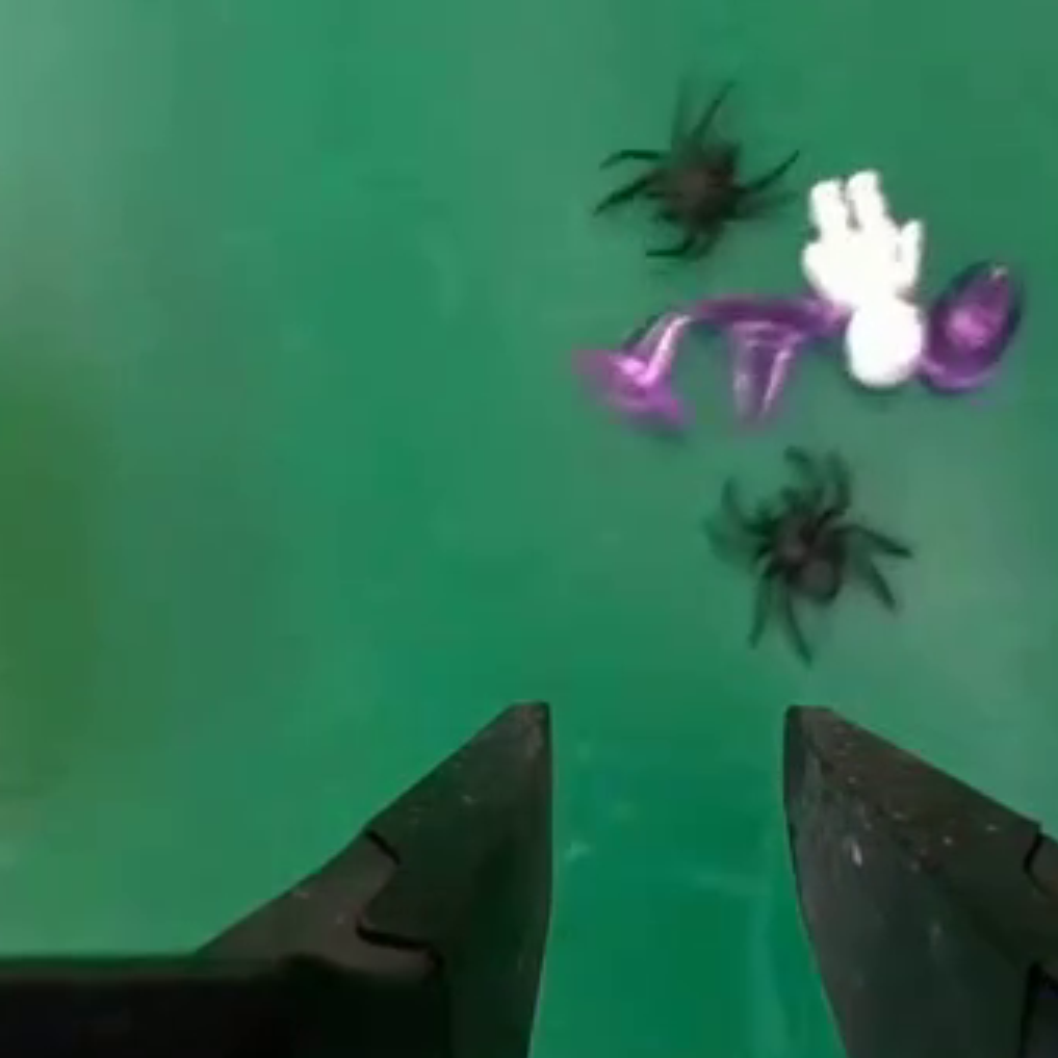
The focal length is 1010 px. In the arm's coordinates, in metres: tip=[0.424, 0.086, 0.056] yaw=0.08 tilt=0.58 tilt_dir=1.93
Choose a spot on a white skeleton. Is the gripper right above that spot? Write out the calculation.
White skeleton: pixel (869, 276)
Where the gripper would land: (707, 761)
Gap right in the picture ≈ 0.029 m
Gap up in the picture ≈ 0.078 m
Picture right, in the arm's axes = (cos(yaw), sin(yaw)) = (cos(0.08), sin(0.08)) = (0.997, 0.080)
Picture up, in the arm's axes = (-sin(yaw), cos(yaw)) = (-0.080, 0.997)
Move = gap right · picture right + gap up · picture up = 0.029 · (0.997, 0.080) + 0.078 · (-0.080, 0.997) = (0.023, 0.080) m
Target = tip + move = (0.424, 0.086) + (0.023, 0.080) = (0.447, 0.166) m
Distance to move = √(0.023² + 0.080²) = 0.083 m
Lined up (within 0.02 m)? 0.083 ≥ 0.02, so no
